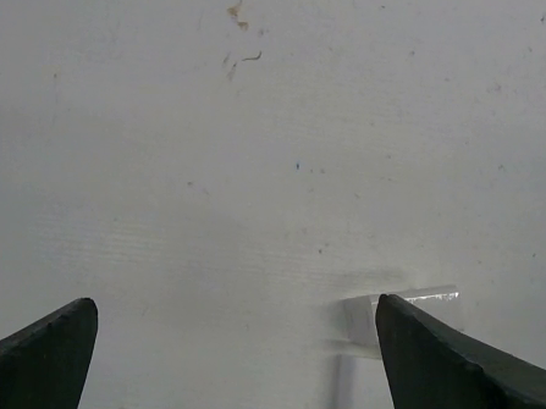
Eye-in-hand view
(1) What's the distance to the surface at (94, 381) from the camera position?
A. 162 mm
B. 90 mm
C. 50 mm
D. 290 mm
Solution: D.
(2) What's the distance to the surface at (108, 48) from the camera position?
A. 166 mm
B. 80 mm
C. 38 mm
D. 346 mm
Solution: D.
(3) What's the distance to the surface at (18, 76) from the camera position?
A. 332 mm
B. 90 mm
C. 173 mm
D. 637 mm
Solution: A.
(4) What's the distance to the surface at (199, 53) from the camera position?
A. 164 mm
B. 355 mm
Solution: B.
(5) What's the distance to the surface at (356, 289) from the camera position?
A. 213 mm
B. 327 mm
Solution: B.
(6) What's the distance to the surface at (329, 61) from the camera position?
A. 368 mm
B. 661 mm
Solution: A.
